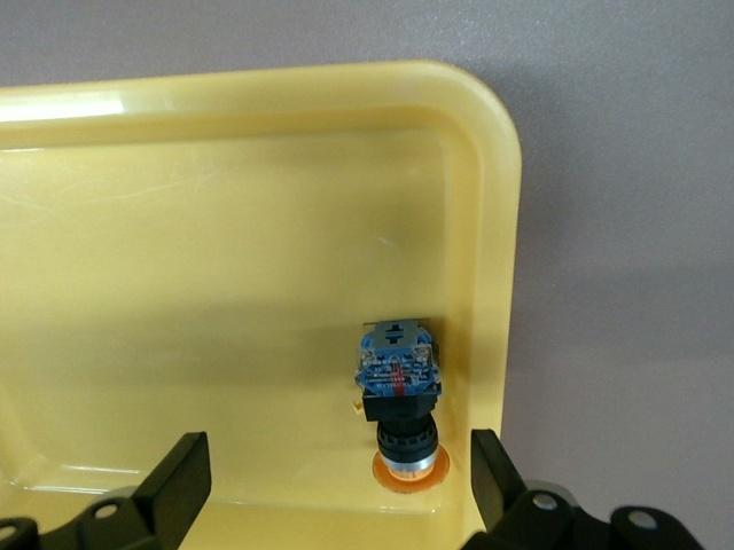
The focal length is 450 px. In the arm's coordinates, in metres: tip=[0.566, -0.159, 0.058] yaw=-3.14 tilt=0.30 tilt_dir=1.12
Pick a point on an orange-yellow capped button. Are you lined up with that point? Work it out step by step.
Orange-yellow capped button: at (398, 402)
Going straight down, the gripper lands at: (354, 385)
Offset right in the picture ≈ 0.019 m
Offset up in the picture ≈ -0.006 m
Picture right, in the arm's axes = (cos(yaw), sin(yaw)) = (cos(-3.14), sin(-3.14)) = (-1.000, -0.002)
Picture up, in the arm's axes = (-sin(yaw), cos(yaw)) = (0.002, -1.000)
Move = offset right × picture right + offset up × picture up = 0.019 × (-1.000, -0.002) + (-0.006) × (0.002, -1.000) = (-0.019, 0.006) m
New position = tip + move = (0.566, -0.159) + (-0.019, 0.006) = (0.547, -0.153) m
Length of the move = √((-0.019)² + 0.006²) = 0.01992 m
Lined up (within 0.02 m)? 0.01992 < 0.02, so yes
